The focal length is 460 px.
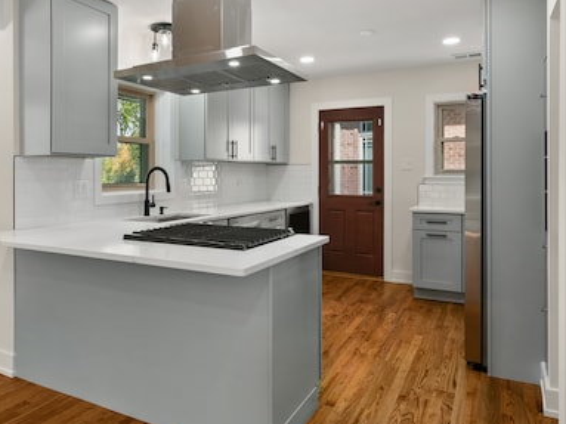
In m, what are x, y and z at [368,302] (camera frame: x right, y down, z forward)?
(0.80, 0.85, 4.51)

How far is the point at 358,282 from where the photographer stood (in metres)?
5.28

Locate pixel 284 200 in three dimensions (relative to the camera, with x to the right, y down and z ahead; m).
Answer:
(0.01, -0.16, 5.86)

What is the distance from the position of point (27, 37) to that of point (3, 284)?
150 cm

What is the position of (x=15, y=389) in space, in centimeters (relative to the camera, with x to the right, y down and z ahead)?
(-152, 100, 260)

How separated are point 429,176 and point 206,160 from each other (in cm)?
244

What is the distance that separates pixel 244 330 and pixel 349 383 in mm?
1037

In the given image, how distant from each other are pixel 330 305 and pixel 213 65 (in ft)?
9.02

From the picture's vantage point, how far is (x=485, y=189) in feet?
9.21

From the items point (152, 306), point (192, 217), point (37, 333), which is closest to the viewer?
point (152, 306)

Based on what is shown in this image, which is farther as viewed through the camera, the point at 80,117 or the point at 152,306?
the point at 80,117

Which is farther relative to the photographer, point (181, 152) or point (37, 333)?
point (181, 152)

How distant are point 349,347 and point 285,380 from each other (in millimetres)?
1293

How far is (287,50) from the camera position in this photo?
428 cm

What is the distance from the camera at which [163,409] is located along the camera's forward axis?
7.35ft

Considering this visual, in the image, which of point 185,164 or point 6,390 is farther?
point 185,164

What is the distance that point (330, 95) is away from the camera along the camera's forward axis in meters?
5.54

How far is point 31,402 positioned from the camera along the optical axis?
8.05 feet

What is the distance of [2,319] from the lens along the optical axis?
2.78 metres

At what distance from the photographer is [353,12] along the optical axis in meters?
3.24

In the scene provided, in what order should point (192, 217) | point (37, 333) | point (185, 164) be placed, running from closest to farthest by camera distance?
point (37, 333) < point (192, 217) < point (185, 164)

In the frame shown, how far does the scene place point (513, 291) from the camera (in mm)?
2795

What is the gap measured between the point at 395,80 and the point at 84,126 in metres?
3.59
